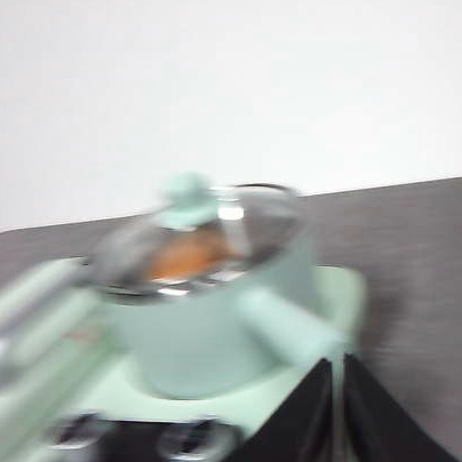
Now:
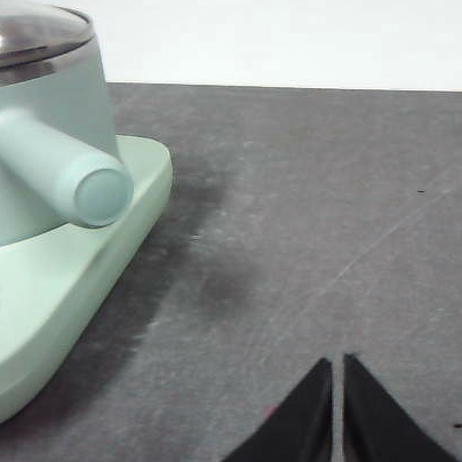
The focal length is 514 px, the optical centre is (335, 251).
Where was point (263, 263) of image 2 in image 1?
[448, 375]
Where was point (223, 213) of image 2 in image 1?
[403, 323]
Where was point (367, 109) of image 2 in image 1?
out of view
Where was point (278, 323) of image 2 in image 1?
out of view
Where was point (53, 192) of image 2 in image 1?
[297, 362]
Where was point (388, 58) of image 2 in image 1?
out of view
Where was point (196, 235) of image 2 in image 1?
[385, 347]
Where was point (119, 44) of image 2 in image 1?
[299, 166]
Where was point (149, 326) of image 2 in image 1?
hidden
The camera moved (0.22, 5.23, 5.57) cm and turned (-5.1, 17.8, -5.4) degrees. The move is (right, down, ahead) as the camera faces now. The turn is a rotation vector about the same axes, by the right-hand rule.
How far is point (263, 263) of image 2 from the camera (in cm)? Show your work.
In image 1: (448, 375)
Lens distortion: small
With the camera's turn undone = (448, 375) rotated by (5.1, -17.8, 5.4) degrees = (276, 328)
Parallax in y = 328 - 263 = 65 px
Pixels from centre = 328 - 251 = 77 px
Depth = (focal length · move down - pixels from centre · move ahead) / parallax = (514 · 5.23 - 77 · 5.57) / 65 = (2688.22 - 428.89) / 65 = 2259.33 / 65 = 34.8 cm
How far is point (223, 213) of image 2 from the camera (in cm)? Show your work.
In image 1: (403, 323)
Lens distortion: small
With the camera's turn undone = (403, 323) rotated by (5.1, -17.8, 5.4) degrees = (237, 275)
Parallax in y = 275 - 213 = 62 px
Pixels from centre = 275 - 251 = 24 px
Depth = (focal length · move down - pixels from centre · move ahead) / parallax = (514 · 5.23 - 24 · 5.57) / 62 = (2688.22 - 133.68) / 62 = 2554.54 / 62 = 41.2 cm
